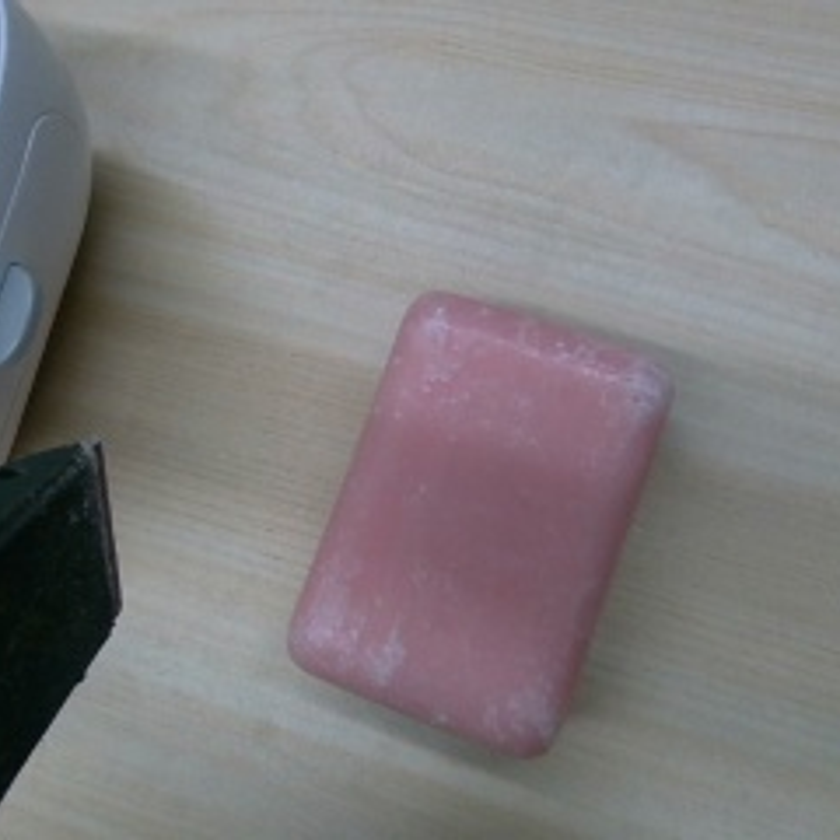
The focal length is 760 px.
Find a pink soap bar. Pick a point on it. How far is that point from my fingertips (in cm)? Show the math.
Where the fingertips would meet: at (475, 463), depth: about 11.2 cm
Pink soap bar: at (449, 603), depth: about 13.4 cm
Ahead = object depth - fingertip depth = 13.4 - 11.2 = 2.2 cm
Right of the fingertips: about -0.3 cm
Down from the fingertips: about 2.6 cm
Total distance = sqrt(ahead^2 + right^2 + down^2) = sqrt(2.2^2 + (-0.3)^2 + 2.6^2) = 3.4 cm
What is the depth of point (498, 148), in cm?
17.6
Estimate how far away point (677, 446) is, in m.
0.162
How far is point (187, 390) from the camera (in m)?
0.178
